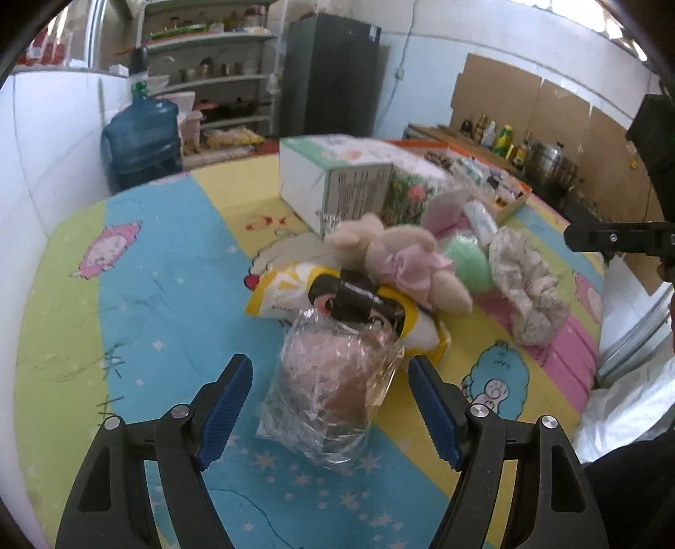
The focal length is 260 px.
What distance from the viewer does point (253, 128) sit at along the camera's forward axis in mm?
1751

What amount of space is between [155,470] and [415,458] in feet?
0.44

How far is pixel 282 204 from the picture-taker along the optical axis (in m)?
0.25

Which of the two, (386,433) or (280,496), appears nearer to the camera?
(280,496)

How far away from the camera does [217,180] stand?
0.28 meters

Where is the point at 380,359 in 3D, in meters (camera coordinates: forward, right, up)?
(0.114, 0.022, -0.032)

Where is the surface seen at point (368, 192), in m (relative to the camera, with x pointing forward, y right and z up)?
(0.204, 0.029, 0.080)

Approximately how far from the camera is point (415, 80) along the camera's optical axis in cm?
145.4

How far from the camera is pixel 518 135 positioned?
1.06 meters

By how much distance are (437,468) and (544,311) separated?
5.87 inches

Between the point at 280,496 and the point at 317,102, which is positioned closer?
the point at 280,496

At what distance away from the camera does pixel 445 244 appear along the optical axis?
0.19m

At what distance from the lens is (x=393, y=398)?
0.13 m

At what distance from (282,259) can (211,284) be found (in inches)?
2.22

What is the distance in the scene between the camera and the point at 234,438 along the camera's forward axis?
0.347 feet

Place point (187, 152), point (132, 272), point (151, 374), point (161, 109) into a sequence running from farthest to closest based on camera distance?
1. point (187, 152)
2. point (161, 109)
3. point (132, 272)
4. point (151, 374)

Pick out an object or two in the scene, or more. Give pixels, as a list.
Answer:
- clear wrapper (333, 389)

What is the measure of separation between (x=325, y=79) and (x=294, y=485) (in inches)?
82.42
